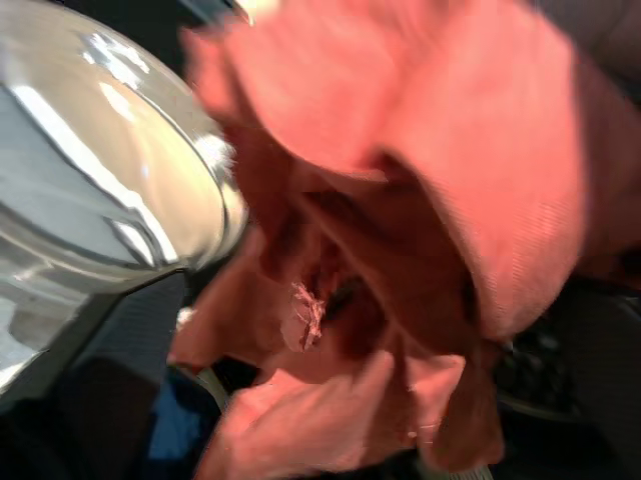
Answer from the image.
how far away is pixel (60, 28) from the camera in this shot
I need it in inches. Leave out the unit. 10.0
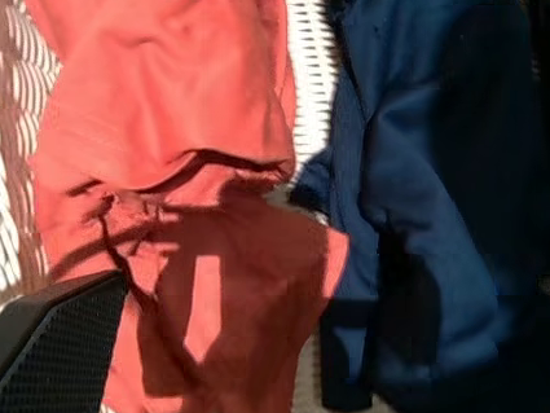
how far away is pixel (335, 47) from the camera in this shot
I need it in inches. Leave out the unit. 10.6
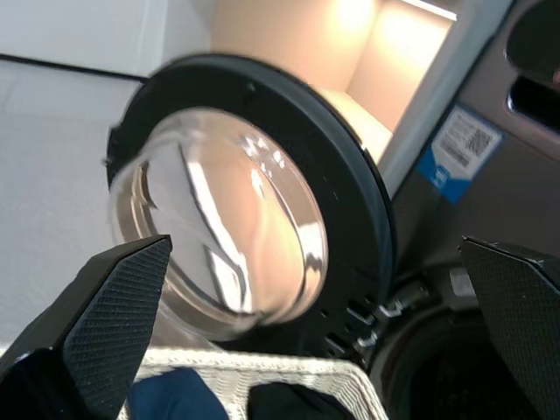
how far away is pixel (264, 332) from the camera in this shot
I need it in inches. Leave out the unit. 18.7
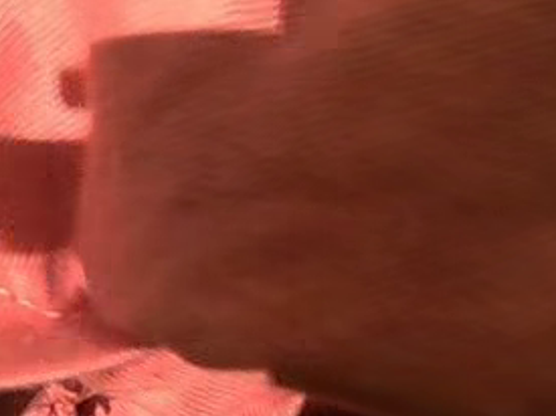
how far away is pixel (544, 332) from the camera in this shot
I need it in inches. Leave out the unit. 2.8
